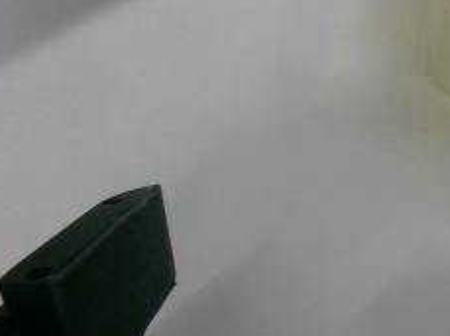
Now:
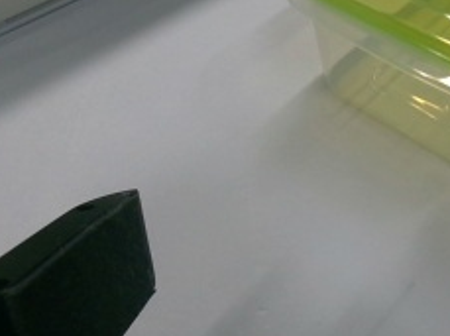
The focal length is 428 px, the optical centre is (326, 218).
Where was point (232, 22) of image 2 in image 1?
out of view
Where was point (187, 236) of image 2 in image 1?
[344, 98]
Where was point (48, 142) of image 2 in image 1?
[211, 4]
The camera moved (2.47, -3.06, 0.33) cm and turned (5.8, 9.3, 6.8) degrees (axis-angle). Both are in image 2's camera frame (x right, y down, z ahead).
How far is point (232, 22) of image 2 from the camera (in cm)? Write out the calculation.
Same point in image 1: out of view, so can't triangulate
Depth by eye ≈ 20.2 cm
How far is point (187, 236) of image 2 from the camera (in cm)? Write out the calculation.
Same point in image 1: (344, 98)
Lens distortion: small
With the camera's turn undone = (344, 98) rotated by (-5.8, -9.3, -6.8) degrees = (263, 146)
Shift in y = 146 - 236 = -90 px
Pixels from centre = 146 - 218 = -72 px
Depth = (focal length × move down - pixels from centre × move ahead) / shift = (428 × (-3.06) - (-72) × 0.33) / (-90) = (-1309.68 - (-23.76)) / (-90) = -1285.92 / (-90) = 14.3 cm
